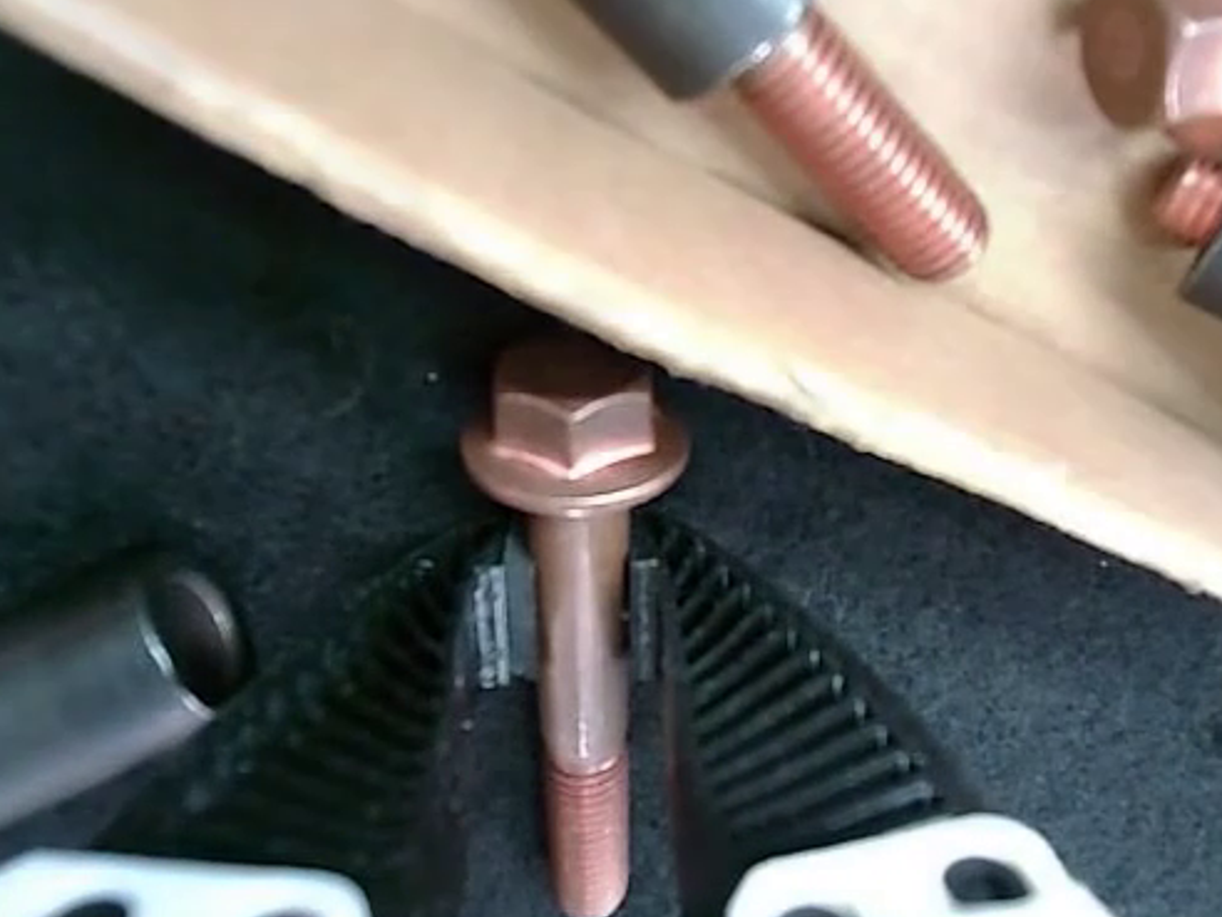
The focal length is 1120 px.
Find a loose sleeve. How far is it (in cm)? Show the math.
Pixel: (43, 704)
Endpoints: (8, 626), (88, 790)
Apparent span = √((88 − 8)² + (790 − 626)²) = 182 px
Physical span ≈ 2.0 cm
Distance = focal length × physical span ÷ apparent span = 1120 × 2.0 ÷ 182 = 12.3 cm
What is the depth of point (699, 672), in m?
0.102
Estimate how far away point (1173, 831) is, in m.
0.150
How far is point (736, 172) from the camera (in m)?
0.117
